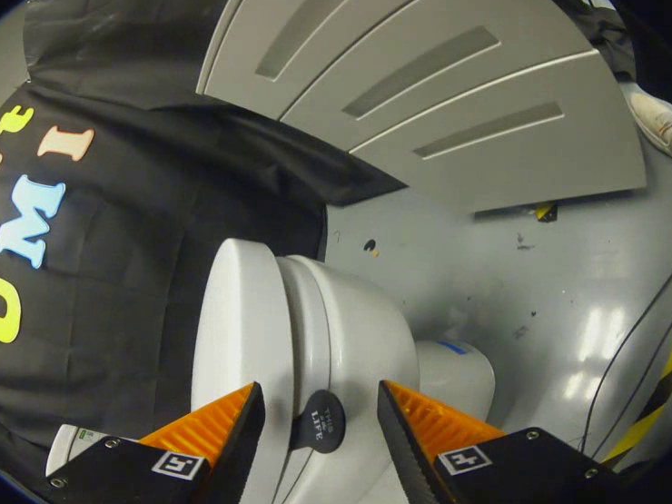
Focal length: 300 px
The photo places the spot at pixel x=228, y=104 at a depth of 83.9 cm.
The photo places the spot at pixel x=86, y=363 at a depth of 69.6 cm.
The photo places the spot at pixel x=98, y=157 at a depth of 83.3 cm.
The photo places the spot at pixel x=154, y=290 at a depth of 86.7 cm.
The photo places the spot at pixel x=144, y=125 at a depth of 86.8 cm.
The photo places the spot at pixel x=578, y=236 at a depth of 34.9 cm.
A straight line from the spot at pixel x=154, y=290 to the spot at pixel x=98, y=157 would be 66.1 cm long.
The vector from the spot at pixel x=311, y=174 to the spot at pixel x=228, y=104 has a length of 42.6 cm.
